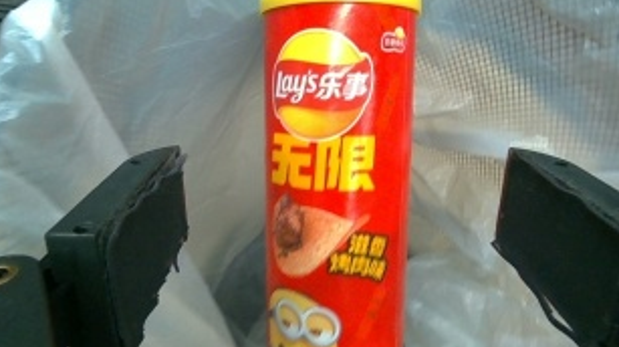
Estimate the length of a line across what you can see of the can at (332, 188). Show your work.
Physical size ≈ 5.9 cm
Edges: (267, 188), (408, 188)
Size in pixels = 408 - 267 = 141 px
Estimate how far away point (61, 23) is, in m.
0.14
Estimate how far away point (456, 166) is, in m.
0.25
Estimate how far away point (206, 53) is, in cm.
20.0
